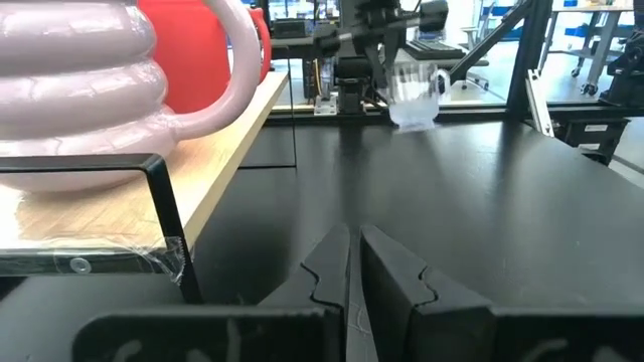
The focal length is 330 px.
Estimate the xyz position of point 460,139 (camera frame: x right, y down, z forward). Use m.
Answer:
(0.255, -0.085, 0.610)

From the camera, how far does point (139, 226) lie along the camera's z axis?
4.94 inches

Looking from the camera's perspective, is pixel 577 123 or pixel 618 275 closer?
pixel 618 275

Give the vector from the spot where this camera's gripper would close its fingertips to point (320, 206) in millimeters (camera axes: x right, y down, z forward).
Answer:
(-15, 10, 313)

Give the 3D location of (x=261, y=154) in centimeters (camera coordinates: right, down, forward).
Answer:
(-11.4, -5.4, 58.7)

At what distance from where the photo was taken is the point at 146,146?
15.9 centimetres

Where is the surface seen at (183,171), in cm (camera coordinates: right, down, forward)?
(-7.6, -0.7, 17.4)

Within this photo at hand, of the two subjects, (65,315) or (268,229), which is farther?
(268,229)

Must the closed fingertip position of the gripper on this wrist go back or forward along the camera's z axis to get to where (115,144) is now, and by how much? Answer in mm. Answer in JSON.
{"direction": "forward", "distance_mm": 40}

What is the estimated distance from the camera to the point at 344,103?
71.6 cm

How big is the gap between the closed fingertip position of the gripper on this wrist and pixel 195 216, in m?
0.072

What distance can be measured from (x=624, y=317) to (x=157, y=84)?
0.613 feet

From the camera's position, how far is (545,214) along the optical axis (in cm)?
38.2

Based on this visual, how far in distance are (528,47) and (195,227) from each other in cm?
75.0

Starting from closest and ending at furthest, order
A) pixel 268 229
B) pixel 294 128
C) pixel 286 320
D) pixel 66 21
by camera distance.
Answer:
pixel 286 320, pixel 66 21, pixel 268 229, pixel 294 128

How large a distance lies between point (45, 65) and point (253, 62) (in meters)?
0.084

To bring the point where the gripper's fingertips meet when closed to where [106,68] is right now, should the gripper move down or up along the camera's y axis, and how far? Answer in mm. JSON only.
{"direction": "up", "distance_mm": 71}

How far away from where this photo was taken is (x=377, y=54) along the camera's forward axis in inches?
17.78

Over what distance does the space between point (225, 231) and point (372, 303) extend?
322mm

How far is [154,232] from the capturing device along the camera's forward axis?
0.121m

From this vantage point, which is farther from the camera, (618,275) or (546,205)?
(546,205)

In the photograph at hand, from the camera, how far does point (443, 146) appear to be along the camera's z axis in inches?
22.96

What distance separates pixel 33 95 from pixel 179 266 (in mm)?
93

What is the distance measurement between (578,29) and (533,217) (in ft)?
17.102

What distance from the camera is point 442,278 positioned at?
0.224 ft

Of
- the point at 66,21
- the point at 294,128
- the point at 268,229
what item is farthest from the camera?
the point at 294,128

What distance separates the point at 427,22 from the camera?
1.435 ft
